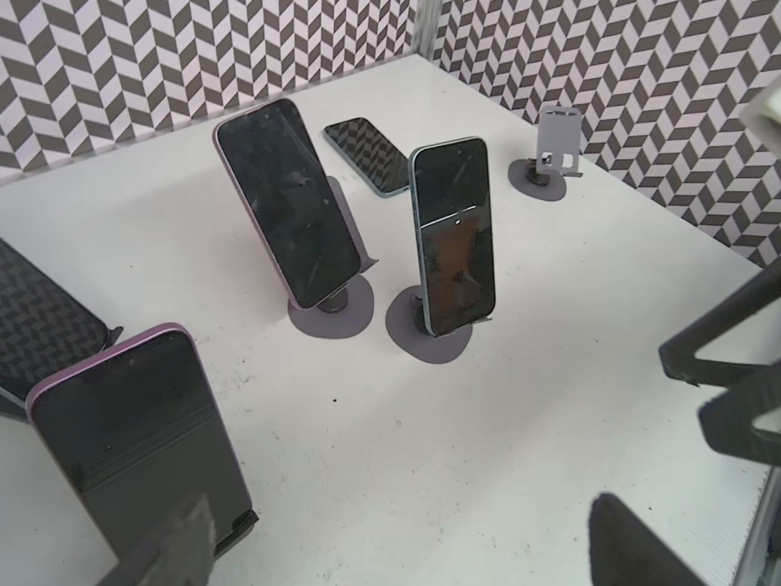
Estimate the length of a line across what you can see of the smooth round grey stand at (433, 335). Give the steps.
Physical size ≈ 8.0 cm
Opposite edges: (391, 303), (459, 355)
Apparent size = sqrt((459 - 391)^2 + (355 - 303)^2) = 86 px
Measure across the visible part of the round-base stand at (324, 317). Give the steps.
Physical size ≈ 8.0 cm
Opposite edges: (297, 329), (373, 298)
Apparent size = sqrt((373 - 297)^2 + (329 - 298)^2) = 82 px
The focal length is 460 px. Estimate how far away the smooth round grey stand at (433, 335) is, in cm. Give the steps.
Distance from the camera = focal length * physical size / apparent size = 460 * 8.0 / 86 = 42.8 cm
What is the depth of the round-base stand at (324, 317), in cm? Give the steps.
Distance from the camera = focal length * physical size / apparent size = 460 * 8.0 / 82 = 44.9 cm
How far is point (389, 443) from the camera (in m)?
0.375
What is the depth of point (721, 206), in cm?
66.7
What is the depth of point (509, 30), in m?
0.769
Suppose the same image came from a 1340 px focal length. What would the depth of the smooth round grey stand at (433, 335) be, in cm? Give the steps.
Distance from the camera = focal length * physical size / apparent size = 1340 * 8.0 / 86 = 124.7 cm
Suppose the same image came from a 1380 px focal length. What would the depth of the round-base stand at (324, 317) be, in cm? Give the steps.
Distance from the camera = focal length * physical size / apparent size = 1380 * 8.0 / 82 = 134.6 cm
